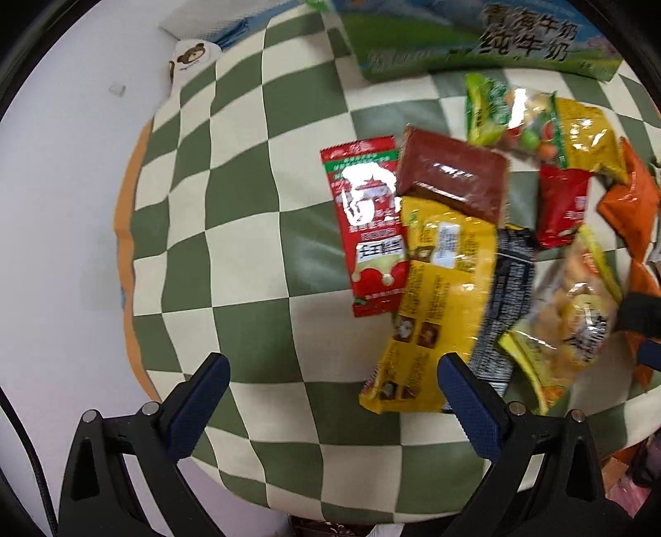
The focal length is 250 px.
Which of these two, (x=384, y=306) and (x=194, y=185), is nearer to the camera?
(x=384, y=306)

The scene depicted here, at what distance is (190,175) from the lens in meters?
0.267

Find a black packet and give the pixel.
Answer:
[508,297]

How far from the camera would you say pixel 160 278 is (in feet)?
0.909

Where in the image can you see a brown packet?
[454, 173]

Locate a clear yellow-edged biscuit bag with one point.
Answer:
[578,314]

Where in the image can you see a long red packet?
(370, 222)

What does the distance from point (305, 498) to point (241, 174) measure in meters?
0.375

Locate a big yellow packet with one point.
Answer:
[438, 297]

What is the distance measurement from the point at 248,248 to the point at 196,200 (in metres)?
0.109

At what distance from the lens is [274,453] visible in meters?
0.227

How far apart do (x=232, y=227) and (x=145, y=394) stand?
0.321 metres

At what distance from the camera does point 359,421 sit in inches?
7.83

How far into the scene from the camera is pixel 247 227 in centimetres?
23.2

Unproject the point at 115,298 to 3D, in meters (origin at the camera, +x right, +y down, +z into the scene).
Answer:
(-0.355, 0.025, 0.303)

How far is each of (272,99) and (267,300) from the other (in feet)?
0.731

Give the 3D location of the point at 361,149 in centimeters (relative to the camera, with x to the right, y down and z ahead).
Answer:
(2.7, -11.5, 19.4)

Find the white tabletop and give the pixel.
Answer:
(62, 206)

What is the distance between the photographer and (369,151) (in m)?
0.192

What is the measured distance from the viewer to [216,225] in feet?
0.809

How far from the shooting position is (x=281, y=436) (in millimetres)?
222

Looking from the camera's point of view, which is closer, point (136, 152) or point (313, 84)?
point (313, 84)
